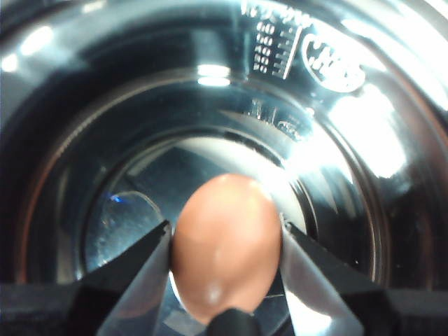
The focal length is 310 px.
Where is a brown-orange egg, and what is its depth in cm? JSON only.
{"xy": [222, 266], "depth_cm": 10.4}
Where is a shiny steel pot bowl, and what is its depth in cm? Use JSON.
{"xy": [328, 106], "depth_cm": 13.8}
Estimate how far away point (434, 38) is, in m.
0.09
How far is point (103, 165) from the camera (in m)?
0.17
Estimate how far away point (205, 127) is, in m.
0.18
